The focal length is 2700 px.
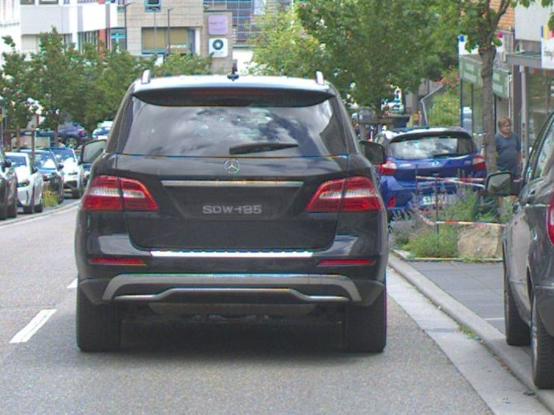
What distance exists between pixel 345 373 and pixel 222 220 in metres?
1.15

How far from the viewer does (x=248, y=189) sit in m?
15.6

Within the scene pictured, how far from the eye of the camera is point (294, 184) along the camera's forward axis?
15.6 meters

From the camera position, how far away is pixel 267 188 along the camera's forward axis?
50.8 ft

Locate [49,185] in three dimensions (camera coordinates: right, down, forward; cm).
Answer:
(-523, -49, 6221)

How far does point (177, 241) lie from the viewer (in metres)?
15.7

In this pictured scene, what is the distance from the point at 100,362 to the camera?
16.4 m

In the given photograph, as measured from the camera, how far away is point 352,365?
16392 mm

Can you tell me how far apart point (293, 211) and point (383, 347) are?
978 millimetres

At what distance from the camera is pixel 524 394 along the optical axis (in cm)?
1482

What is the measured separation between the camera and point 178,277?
1559 cm

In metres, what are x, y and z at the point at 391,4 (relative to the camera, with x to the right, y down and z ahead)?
(2.10, -3.71, 49.41)

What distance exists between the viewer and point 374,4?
4906cm

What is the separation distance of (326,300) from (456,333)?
3.44 meters

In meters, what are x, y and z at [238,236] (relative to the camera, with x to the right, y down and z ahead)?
(-0.23, 0.17, 15.62)
